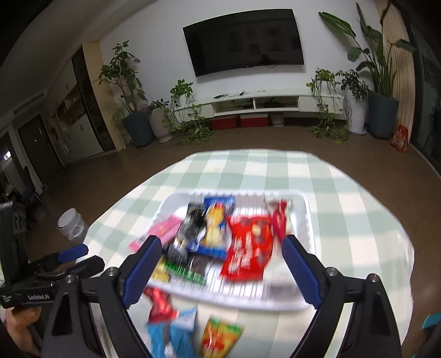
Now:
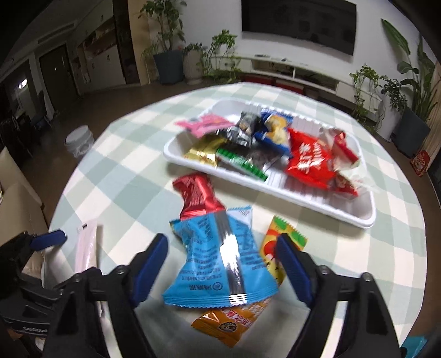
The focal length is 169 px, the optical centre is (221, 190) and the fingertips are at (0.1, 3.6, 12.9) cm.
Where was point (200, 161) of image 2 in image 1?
[154, 275]
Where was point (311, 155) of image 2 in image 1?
[242, 251]
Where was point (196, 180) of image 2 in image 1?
[154, 292]
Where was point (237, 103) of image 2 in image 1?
[182, 195]
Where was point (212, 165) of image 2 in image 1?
[163, 278]
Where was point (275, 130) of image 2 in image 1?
[208, 233]
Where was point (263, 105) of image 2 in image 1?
[205, 191]
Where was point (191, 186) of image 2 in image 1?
[152, 296]
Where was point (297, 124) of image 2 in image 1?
[240, 202]
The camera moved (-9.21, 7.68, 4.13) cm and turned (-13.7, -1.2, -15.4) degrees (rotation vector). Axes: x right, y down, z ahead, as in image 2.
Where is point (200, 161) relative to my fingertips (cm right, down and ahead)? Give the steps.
In image 1: (154, 275)
Lens distortion: too large to triangulate
Depth by eye ≈ 19.4 cm
Right of the camera ≈ -2.4 cm
Down from the camera ≈ -3.5 cm
From the fingertips = (right, down, depth) - fingertips = (-2.4, -3.5, 19.4) - (0.1, 3.6, 12.9) = (-2.5, -7.1, 6.5) cm
If I closed now, would that point be between the fingertips? no
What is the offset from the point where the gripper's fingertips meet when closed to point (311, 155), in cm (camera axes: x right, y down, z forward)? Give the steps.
In image 1: (242, 251)
Lens distortion: too large to triangulate
Depth by eye ≈ 17.8 cm
Right of the camera ≈ 10.7 cm
Down from the camera ≈ -4.2 cm
From the fingertips = (right, down, depth) - fingertips = (10.7, -4.2, 17.8) - (0.1, 3.6, 12.9) = (10.6, -7.8, 4.9) cm
If I closed now, would that point be between the fingertips? no
